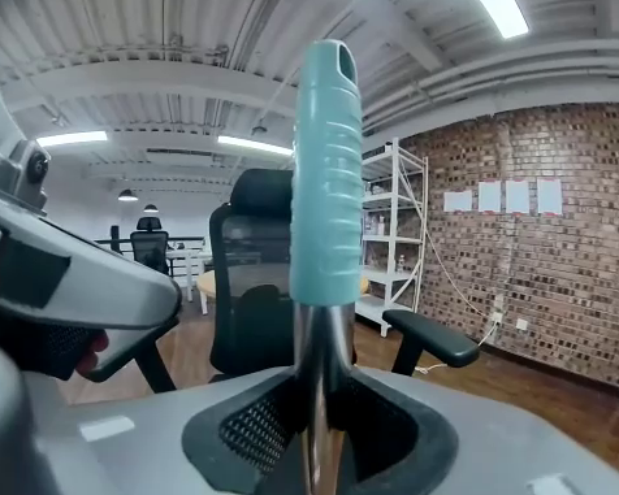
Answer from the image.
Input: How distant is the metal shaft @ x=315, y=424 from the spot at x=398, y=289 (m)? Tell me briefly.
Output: 2.35 metres
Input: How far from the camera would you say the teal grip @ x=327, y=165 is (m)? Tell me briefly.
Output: It's roughly 0.08 metres from the lens.
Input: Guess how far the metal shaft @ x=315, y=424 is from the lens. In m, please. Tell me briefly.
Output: The depth is 0.07 metres.
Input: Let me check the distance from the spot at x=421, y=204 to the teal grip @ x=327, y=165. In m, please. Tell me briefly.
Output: Approximately 2.44 metres.
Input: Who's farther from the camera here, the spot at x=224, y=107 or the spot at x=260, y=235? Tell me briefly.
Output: The more distant is the spot at x=224, y=107.
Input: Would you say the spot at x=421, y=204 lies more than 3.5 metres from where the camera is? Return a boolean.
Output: False
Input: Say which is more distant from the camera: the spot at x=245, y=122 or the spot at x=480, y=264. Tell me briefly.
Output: I think the spot at x=245, y=122.
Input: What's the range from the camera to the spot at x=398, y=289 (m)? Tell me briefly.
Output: I'd say 2.14 metres.
